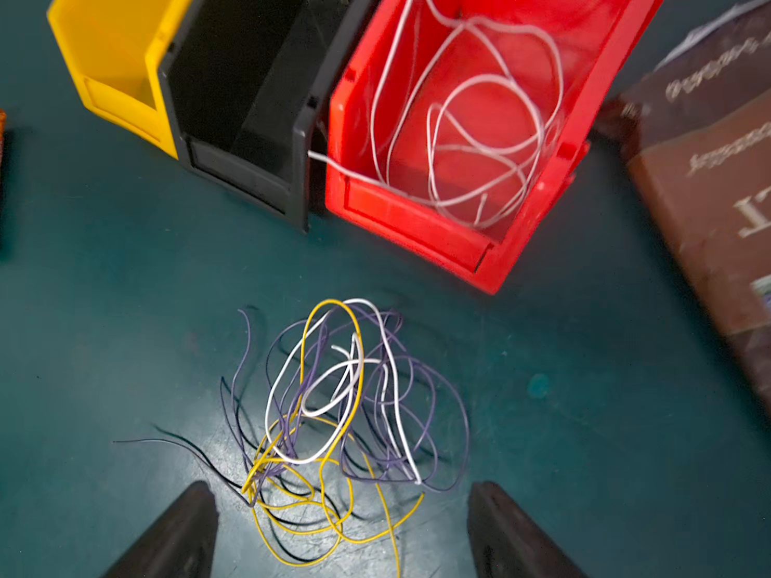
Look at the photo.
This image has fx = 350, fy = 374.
**Question:** If this photo were printed on thin paper, held up to a light and viewed from the back, on which side would the red bin at (596, 29) be: left or right?
**Answer:** left

**Question:** Hooking the black bin at (257, 57) and towing it rightward across the picture would take it which way, toward the centre or away from the centre?
**Answer:** toward the centre

**Question:** To slide the red bin at (596, 29) toward the centre of the photo, which side of it should I push, right or left?
**Answer:** right

**Question:** Swinging the camera left or right would put the yellow bin at (114, 37) closer to the centre of view. Which is it?
**Answer:** left

